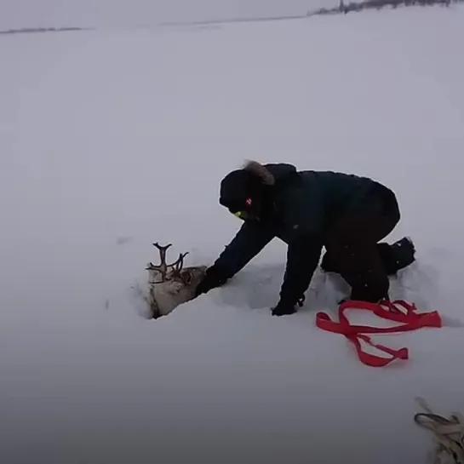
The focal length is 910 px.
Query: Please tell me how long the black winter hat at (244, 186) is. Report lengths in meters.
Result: 0.31
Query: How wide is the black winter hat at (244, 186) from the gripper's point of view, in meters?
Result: 0.22
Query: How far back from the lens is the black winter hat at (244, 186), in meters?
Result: 4.94
